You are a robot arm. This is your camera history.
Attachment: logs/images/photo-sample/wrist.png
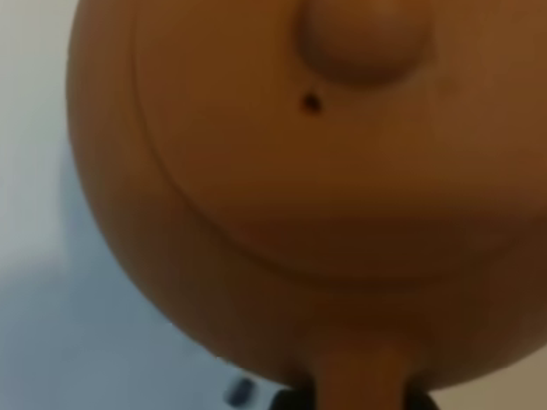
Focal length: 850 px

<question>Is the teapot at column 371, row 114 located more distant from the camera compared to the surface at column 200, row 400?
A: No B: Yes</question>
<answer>A</answer>
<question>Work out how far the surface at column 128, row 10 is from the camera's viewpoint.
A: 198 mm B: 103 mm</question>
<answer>B</answer>
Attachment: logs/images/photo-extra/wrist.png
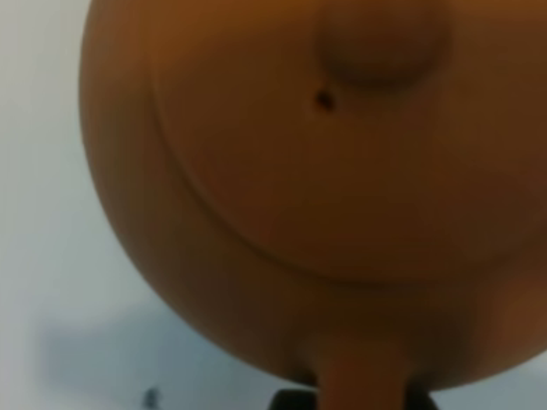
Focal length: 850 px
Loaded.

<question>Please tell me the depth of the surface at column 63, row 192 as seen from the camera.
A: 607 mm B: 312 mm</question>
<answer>B</answer>
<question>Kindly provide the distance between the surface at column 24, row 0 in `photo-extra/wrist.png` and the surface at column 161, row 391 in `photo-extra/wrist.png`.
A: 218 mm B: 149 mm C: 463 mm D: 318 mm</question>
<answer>B</answer>
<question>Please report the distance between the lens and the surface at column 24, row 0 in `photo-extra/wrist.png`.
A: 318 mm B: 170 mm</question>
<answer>A</answer>
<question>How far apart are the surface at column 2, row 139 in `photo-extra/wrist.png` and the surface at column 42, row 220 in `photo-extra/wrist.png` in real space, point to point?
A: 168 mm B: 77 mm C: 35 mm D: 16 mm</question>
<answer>C</answer>
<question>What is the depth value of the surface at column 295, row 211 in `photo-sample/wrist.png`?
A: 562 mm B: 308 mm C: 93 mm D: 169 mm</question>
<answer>C</answer>
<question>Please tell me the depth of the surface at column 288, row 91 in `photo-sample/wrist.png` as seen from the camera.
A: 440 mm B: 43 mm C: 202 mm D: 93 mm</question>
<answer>D</answer>
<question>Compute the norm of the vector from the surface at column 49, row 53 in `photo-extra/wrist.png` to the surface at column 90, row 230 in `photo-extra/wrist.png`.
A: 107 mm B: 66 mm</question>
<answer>B</answer>
